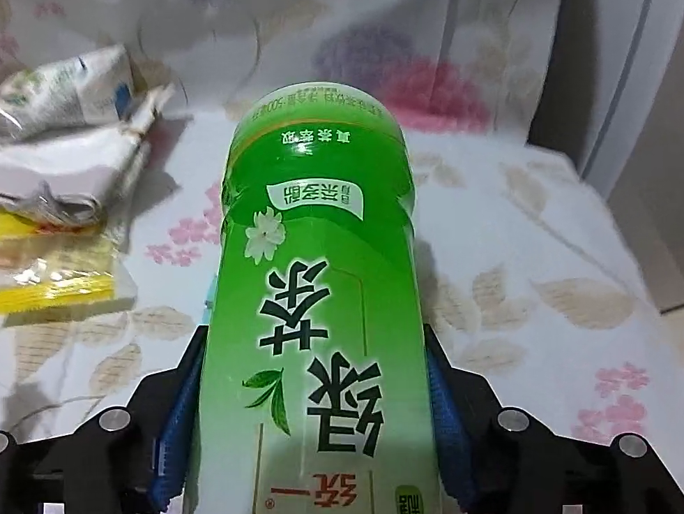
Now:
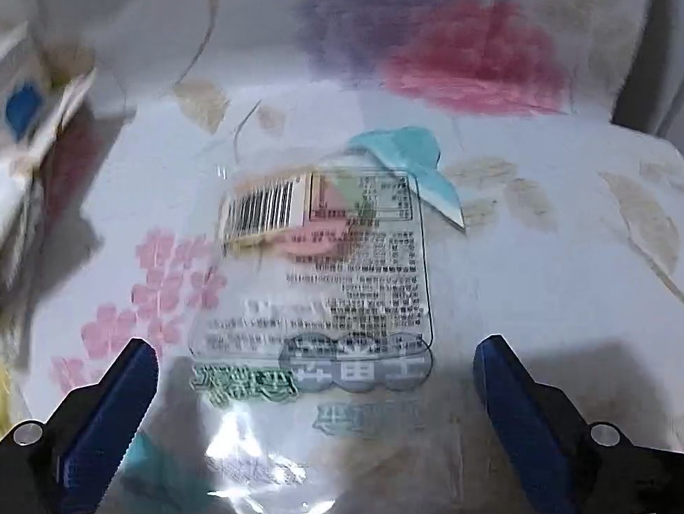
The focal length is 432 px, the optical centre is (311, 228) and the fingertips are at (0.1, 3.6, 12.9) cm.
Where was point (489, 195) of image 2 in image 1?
[423, 172]
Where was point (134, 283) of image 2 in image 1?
[205, 208]
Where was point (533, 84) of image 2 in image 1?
[467, 118]
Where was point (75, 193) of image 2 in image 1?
[157, 160]
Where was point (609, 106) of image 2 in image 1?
[524, 133]
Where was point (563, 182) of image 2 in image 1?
[473, 168]
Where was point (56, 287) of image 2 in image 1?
[148, 209]
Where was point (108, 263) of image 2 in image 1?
[185, 198]
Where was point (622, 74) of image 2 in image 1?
[531, 110]
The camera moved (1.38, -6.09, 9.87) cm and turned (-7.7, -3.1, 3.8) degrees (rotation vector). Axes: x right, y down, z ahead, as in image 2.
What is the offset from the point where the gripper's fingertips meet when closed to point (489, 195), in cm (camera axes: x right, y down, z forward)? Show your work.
Same point in image 1: (423, 172)
Lens distortion: small
With the camera's turn undone = (423, 172) rotated by (7.7, 3.1, -3.8) degrees = (446, 102)
Shift in y = 102 - 195 = -93 px
Pixels from centre = 102 - 228 = -126 px
Depth = (focal length × move down - pixels from centre × move ahead) / shift = (432 × (-6.09) - (-126) × 9.87) / (-93) = (-2630.88 - (-1243.62)) / (-93) = -1387.26 / (-93) = 14.9 cm
Right of the camera ≈ 6.5 cm
Down from the camera ≈ -1.2 cm
Offset = (right, down, depth) - fingertips = (6.5, -1.2, 14.9) - (0.1, 3.6, 12.9) = (6.4, -4.8, 2.0) cm
If I closed now, would that point be between the fingertips? no
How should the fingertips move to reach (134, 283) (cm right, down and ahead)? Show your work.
Same point in image 1: (205, 208)
Lens distortion: small
With the camera's turn undone = (205, 208) rotated by (7.7, 3.1, -3.8) degrees = (225, 156)
Shift in y = 156 - 283 = -127 px
Pixels from centre = 156 - 228 = -72 px
Depth = (focal length × move down - pixels from centre × move ahead) / shift = (432 × (-6.09) - (-72) × 9.87) / (-127) = (-2630.88 - (-710.64)) / (-127) = -1920.24 / (-127) = 15.1 cm
Right of the camera ≈ -6.6 cm
Down from the camera ≈ 2.1 cm
Offset = (right, down, depth) - fingertips = (-6.6, 2.1, 15.1) - (0.1, 3.6, 12.9) = (-6.7, -1.5, 2.2) cm
If I closed now, would that point be between the fingertips? no
